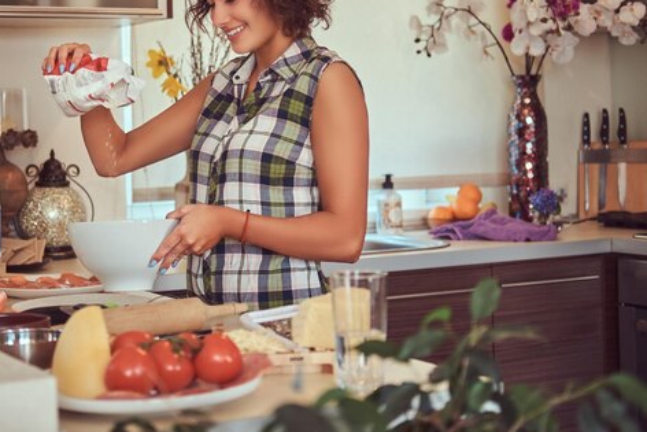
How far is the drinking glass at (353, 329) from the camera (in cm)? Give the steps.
Edges: (358, 270), (358, 396)
Real size across the line of sight ≈ 14.7 cm
Size in pixels = 396 - 270 = 126 px
Focal length ≈ 1230 px
Depth = focal length · real size / size in pixels = 1230 · 14.7 / 126 = 143.5 cm
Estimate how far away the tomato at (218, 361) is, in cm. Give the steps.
Edges: (219, 331), (219, 385)
Real size across the line of sight ≈ 5.9 cm
Size in pixels = 385 - 331 = 54 px
Depth = focal length · real size / size in pixels = 1230 · 5.9 / 54 = 134.4 cm
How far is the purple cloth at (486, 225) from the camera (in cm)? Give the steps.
Edges: (432, 229), (558, 233)
Real size across the line of sight ≈ 38.5 cm
Size in pixels = √((558 - 432)² + (233 - 229)²) = 126 px
Depth = focal length · real size / size in pixels = 1230 · 38.5 / 126 = 375.8 cm
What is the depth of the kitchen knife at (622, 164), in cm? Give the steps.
Edges: (622, 107), (622, 209)
Real size across the line of sight ≈ 35.9 cm
Size in pixels = 209 - 107 = 102 px
Depth = focal length · real size / size in pixels = 1230 · 35.9 / 102 = 432.9 cm
